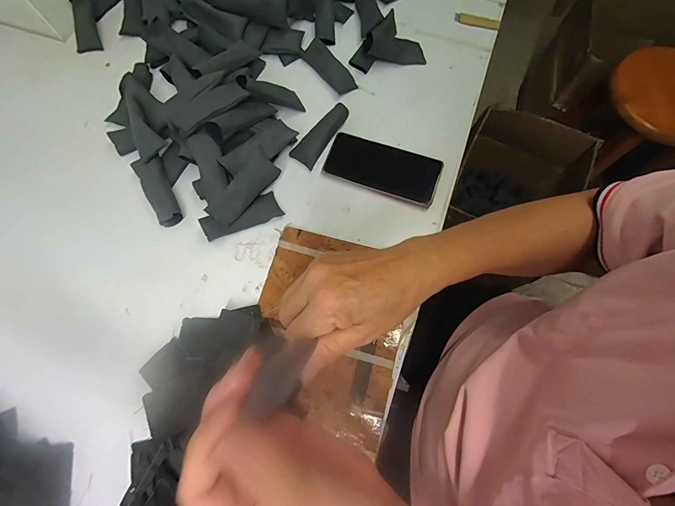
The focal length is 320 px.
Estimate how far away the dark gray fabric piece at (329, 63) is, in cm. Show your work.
Edges: (309, 44), (355, 89)
True size across the line of sight ≈ 10.3 cm
Apparent size = √((355 - 309)² + (89 - 44)²) = 64 px
Depth = focal length · true size / apparent size = 320 · 10.3 / 64 = 51.5 cm
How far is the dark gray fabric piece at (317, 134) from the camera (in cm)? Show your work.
Edges: (341, 102), (299, 162)
True size across the line of sight ≈ 10.7 cm
Apparent size = √((341 - 299)² + (162 - 102)²) = 73 px
Depth = focal length · true size / apparent size = 320 · 10.7 / 73 = 46.9 cm
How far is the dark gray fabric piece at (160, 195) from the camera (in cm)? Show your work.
Edges: (140, 159), (171, 226)
True size across the line of sight ≈ 10.2 cm
Apparent size = √((171 - 140)² + (226 - 159)²) = 74 px
Depth = focal length · true size / apparent size = 320 · 10.2 / 74 = 44.1 cm
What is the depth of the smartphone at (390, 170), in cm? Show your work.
Edges: (330, 149), (437, 184)
True size across the line of sight ≈ 16.1 cm
Apparent size = √((437 - 330)² + (184 - 149)²) = 113 px
Depth = focal length · true size / apparent size = 320 · 16.1 / 113 = 45.6 cm
